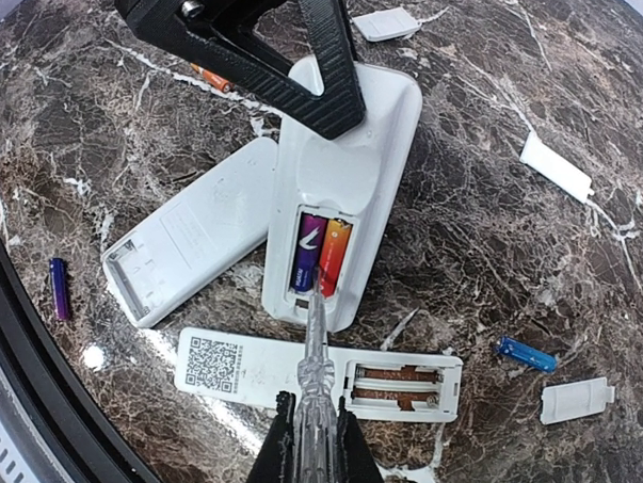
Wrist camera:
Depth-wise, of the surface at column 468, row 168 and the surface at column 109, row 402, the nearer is the surface at column 109, row 402.
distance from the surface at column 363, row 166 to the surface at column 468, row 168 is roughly 13cm
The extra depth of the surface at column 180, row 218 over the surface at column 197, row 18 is 10cm.
